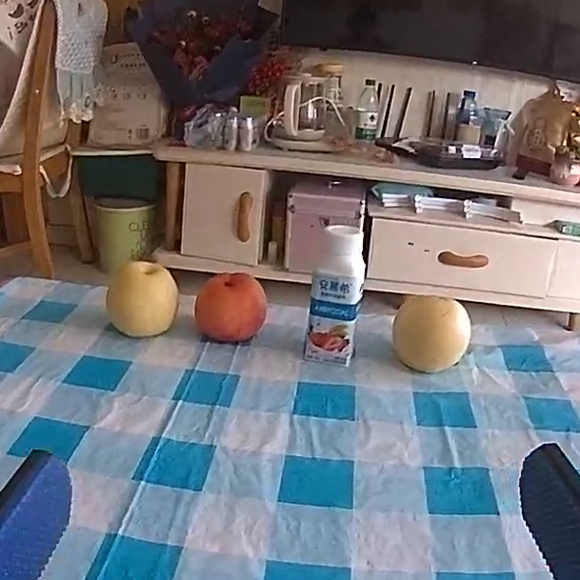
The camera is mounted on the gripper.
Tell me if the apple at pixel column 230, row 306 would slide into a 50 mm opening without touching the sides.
no
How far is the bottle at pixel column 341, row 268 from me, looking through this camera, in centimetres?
Approximately 56 cm.
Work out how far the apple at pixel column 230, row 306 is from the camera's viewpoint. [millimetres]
Roughly 600 mm from the viewpoint.
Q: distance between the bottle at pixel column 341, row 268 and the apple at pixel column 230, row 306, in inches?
The distance is about 5 in.
